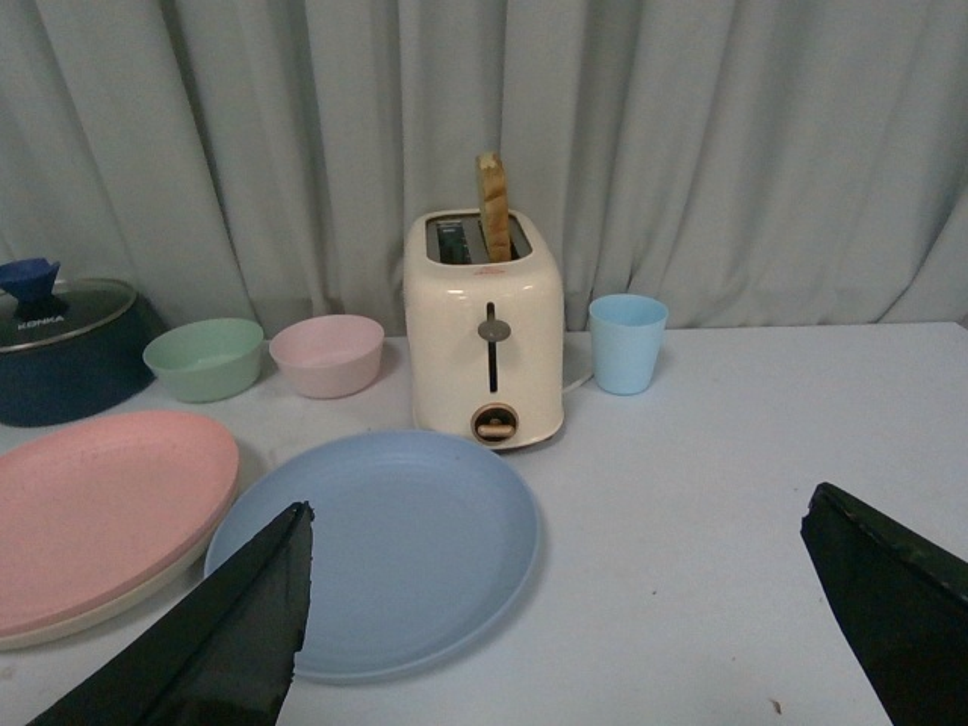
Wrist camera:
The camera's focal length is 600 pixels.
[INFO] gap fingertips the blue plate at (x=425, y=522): 373 mm.
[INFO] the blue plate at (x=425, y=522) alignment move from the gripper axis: Left: 54 mm and down: 260 mm.
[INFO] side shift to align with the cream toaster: Left: 8 mm.
